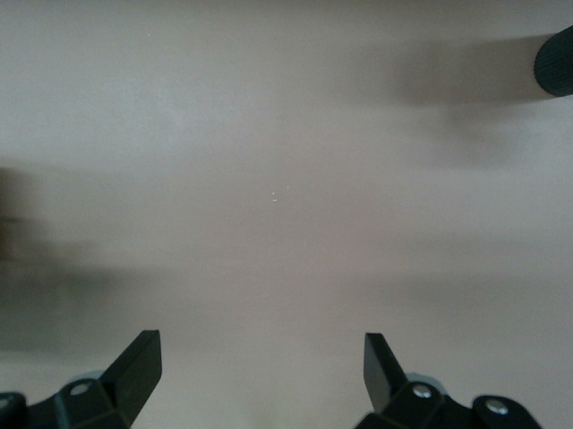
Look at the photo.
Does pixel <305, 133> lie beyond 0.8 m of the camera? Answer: no
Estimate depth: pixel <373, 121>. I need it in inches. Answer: approx. 22.2 in
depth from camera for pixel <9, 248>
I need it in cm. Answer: approx. 64.4 cm
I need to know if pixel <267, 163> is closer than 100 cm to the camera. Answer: yes
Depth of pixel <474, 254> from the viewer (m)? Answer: approx. 0.592 m
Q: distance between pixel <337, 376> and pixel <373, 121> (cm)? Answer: approx. 46.9 cm
